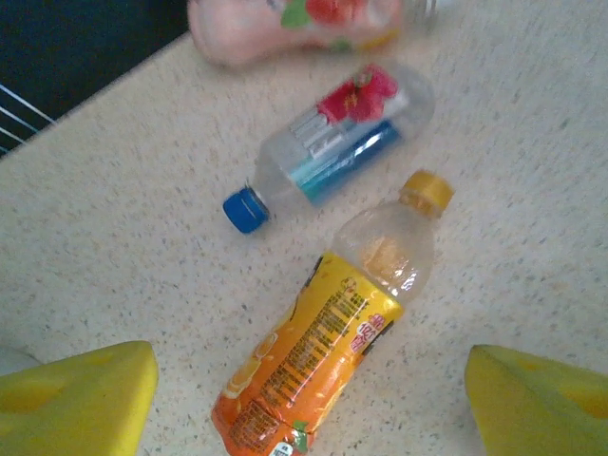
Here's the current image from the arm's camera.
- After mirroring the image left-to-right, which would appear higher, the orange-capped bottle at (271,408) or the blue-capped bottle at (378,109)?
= the blue-capped bottle
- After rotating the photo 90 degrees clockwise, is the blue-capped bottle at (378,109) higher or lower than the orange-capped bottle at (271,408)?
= lower
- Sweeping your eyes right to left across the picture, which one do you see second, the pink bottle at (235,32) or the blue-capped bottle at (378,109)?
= the pink bottle
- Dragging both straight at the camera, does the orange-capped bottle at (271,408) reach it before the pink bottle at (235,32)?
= yes
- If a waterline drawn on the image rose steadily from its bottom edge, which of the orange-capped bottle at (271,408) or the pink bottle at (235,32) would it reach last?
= the pink bottle
